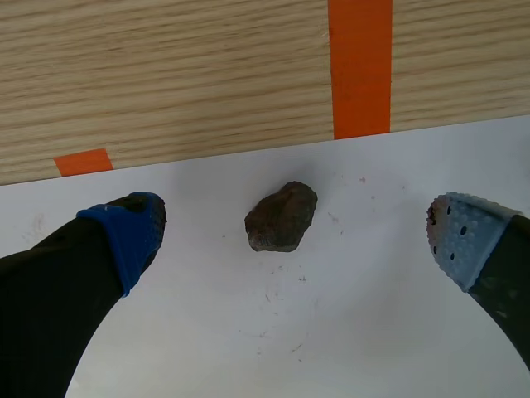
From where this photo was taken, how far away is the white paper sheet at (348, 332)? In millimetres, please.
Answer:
It's 155 mm away.
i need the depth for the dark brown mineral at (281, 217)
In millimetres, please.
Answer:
Maybe 110 mm.
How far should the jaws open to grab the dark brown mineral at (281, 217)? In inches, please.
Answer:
I'd say 0.8 in.
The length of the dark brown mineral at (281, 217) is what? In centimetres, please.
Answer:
Somewhere around 3.0 cm.
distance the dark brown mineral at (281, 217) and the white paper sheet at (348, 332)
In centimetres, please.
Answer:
Estimated: 8.0 cm.
